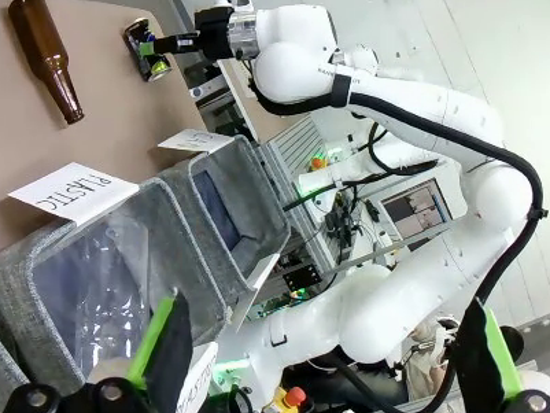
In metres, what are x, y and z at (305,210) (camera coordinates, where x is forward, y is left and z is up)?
(1.996, -0.121, -0.017)

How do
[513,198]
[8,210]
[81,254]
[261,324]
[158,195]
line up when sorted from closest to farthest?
[8,210], [81,254], [158,195], [513,198], [261,324]

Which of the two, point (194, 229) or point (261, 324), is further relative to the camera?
point (261, 324)

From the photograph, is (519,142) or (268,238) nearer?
(268,238)

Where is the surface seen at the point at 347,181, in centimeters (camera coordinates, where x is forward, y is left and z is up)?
(197.1, -29.0, 9.8)

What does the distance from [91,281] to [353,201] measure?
1.83 meters

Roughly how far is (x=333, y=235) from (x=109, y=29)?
149.9cm

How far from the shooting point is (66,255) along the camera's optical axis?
21.74 inches

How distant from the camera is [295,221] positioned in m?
2.02

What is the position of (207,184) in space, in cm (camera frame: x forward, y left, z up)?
(94.6, 12.9, 4.2)

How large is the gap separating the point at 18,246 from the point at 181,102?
60.8 cm

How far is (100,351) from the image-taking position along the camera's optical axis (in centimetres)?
54.0

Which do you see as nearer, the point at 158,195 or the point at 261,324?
the point at 158,195

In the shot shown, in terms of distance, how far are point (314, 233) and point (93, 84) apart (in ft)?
4.57

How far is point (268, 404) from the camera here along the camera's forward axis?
100.6cm

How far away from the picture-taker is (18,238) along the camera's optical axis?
50.2 centimetres

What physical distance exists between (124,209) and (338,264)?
156.7cm

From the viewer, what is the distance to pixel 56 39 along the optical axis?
1.986 ft

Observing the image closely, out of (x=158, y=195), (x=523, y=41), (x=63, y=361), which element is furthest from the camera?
(x=523, y=41)

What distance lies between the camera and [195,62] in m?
3.33

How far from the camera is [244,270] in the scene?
88.7 cm

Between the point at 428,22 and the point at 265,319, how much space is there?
9.122ft

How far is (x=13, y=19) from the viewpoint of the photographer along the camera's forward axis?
57.8 cm
